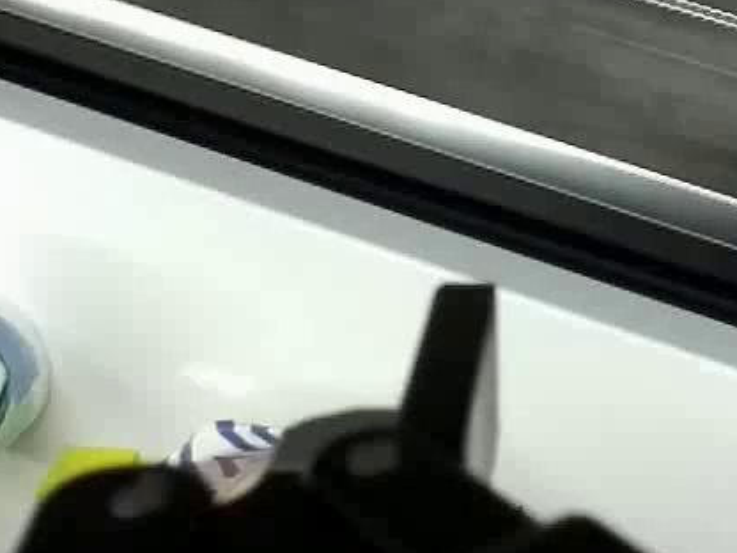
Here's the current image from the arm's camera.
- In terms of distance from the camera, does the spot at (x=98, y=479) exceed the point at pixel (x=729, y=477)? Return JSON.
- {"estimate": false}
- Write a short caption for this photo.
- A dark gripper reaches over a pale, smooth surface with a few small objects at the lower left.
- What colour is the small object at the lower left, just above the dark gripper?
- It is a bright yellow-green.
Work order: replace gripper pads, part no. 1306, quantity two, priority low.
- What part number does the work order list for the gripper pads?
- Part no. 1306
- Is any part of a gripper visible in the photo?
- Yes, at the bottom.
